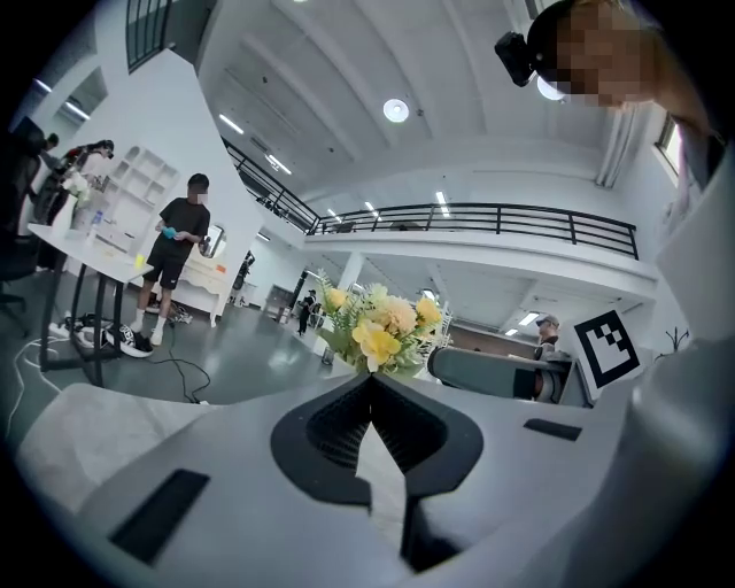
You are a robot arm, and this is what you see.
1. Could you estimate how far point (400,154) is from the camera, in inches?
177.4 in
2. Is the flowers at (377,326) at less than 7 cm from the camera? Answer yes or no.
No
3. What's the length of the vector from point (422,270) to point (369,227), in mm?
1715 mm
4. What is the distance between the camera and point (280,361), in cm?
247.2 cm
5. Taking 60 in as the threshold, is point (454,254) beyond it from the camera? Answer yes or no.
Yes
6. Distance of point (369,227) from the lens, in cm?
429.9 cm
